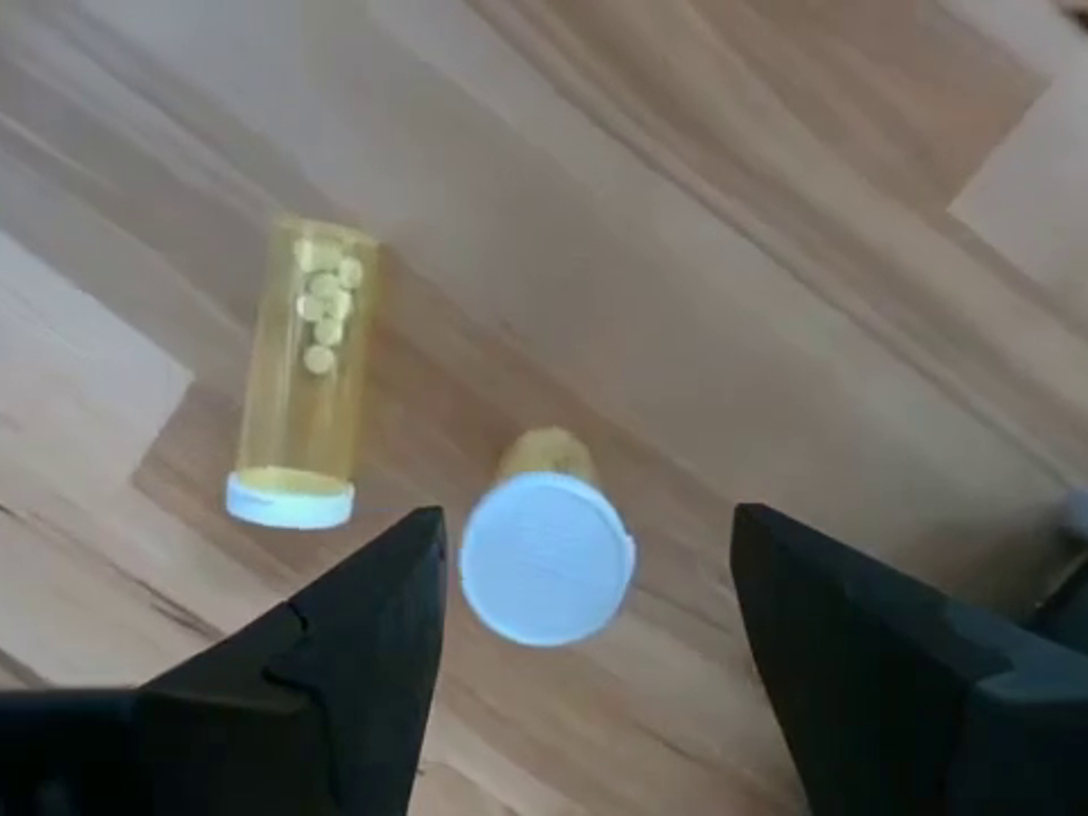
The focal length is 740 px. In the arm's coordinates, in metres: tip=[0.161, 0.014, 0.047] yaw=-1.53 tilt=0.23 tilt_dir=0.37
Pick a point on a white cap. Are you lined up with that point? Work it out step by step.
White cap: pixel (549, 556)
Spot straight below the gripper: (603, 528)
Offset right in the picture ≈ -0.008 m
Offset up in the picture ≈ -0.005 m
Picture right, in the arm's axes = (cos(yaw), sin(yaw)) = (cos(-1.53), sin(-1.53)) = (0.041, -0.999)
Picture up, in the arm's axes = (-sin(yaw), cos(yaw)) = (0.999, 0.041)
Move = offset right · picture right + offset up · picture up = -0.008 · (0.041, -0.999) + (-0.005) · (0.999, 0.041) = (-0.005, 0.008) m
New position = tip + move = (0.161, 0.014) + (-0.005, 0.008) = (0.156, 0.022) m
Length of the move = √((-0.005)² + 0.008²) = 0.009 m
Lined up (within 0.02 m)? 0.009 < 0.02, so yes
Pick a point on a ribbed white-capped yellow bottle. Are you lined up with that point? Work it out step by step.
Ribbed white-capped yellow bottle: pixel (293, 479)
Spot straight below the gripper: (603, 528)
Offset right in the picture ≈ -0.067 m
Offset up in the picture ≈ -0.005 m, ignoring height (the point only appears above the landing spot because of the viewpoint)
Picture right, in the arm's axes = (cos(yaw), sin(yaw)) = (cos(-1.53), sin(-1.53)) = (0.041, -0.999)
Picture up, in the arm's axes = (-sin(yaw), cos(yaw)) = (0.999, 0.041)
Move = offset right · picture right + offset up · picture up = -0.067 · (0.041, -0.999) + (-0.005) · (0.999, 0.041) = (-0.008, 0.067) m
New position = tip + move = (0.161, 0.014) + (-0.008, 0.067) = (0.153, 0.081) m
Length of the move = √((-0.008)² + 0.067²) = 0.067 m
Lined up (within 0.02 m)? 0.067 ≥ 0.02, so no
